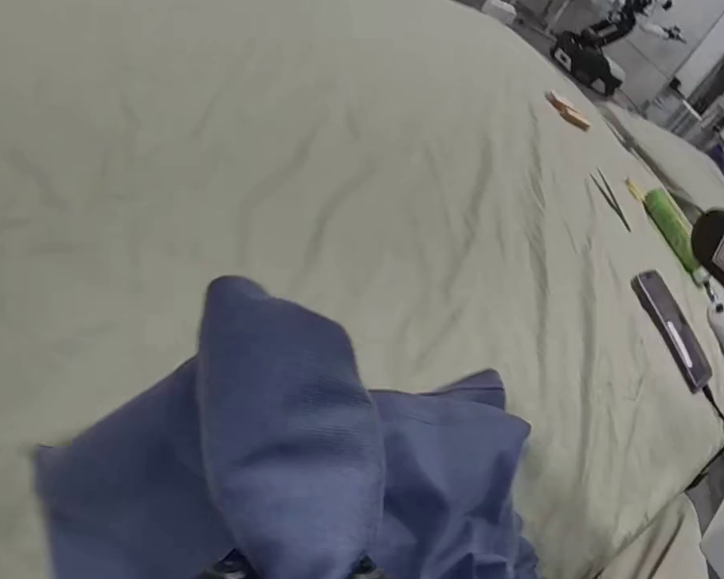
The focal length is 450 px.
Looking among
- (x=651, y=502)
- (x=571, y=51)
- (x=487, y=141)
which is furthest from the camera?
(x=571, y=51)

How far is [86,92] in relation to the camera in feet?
1.18

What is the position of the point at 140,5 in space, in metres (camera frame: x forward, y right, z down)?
(0.507, -0.291, -0.411)

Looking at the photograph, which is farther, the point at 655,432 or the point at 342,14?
the point at 342,14

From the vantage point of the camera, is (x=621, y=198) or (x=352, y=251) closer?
(x=352, y=251)

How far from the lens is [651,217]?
70.0cm

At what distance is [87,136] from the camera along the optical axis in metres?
0.33

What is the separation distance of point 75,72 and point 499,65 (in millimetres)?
770

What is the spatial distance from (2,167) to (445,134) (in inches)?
18.47

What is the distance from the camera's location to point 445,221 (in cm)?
42.5

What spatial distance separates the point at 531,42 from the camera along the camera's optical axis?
12.906 ft

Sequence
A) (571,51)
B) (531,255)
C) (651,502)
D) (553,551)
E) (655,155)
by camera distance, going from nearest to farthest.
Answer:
(553,551), (651,502), (531,255), (655,155), (571,51)

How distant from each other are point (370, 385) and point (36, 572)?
0.23 metres

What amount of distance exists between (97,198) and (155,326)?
0.12m

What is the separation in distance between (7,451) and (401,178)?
39.7 centimetres

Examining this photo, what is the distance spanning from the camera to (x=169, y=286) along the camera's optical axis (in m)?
0.28

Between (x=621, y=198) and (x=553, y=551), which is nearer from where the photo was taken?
(x=553, y=551)

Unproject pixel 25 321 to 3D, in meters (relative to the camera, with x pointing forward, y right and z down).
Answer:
(0.221, -0.201, 0.014)

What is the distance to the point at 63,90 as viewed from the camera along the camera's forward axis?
1.154ft

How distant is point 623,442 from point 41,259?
0.49 meters

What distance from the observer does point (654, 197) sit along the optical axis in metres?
0.69

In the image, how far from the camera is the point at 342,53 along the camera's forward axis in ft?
1.90

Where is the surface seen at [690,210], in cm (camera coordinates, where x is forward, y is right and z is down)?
(136.2, 118.7, -31.5)
